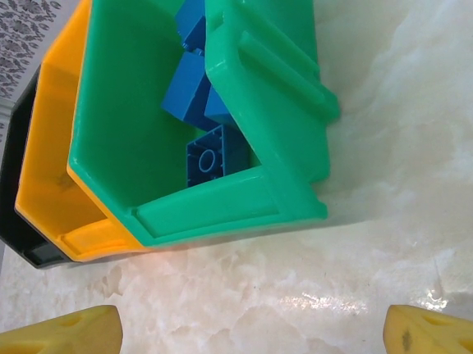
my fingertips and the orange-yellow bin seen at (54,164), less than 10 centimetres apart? No
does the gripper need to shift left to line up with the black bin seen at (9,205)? Yes
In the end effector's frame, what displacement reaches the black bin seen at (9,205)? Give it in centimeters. Left: 25.8 centimetres; down: 8.1 centimetres; forward: 23.8 centimetres
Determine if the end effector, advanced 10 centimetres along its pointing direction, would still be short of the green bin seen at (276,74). No
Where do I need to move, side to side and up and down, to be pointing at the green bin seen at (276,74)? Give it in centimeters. Right: 0.8 centimetres; up: 6.3 centimetres
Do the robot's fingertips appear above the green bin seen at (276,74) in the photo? No
